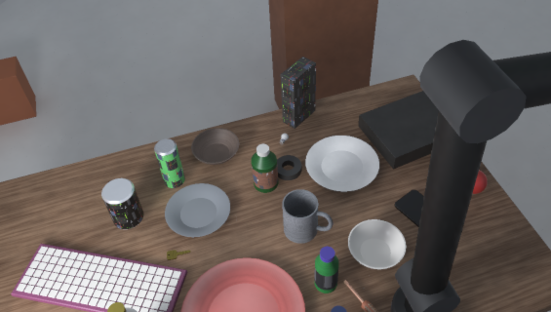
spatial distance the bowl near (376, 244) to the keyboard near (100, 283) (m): 0.62
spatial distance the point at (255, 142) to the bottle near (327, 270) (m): 0.48
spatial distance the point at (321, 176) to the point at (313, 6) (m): 1.16
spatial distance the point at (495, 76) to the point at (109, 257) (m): 0.95
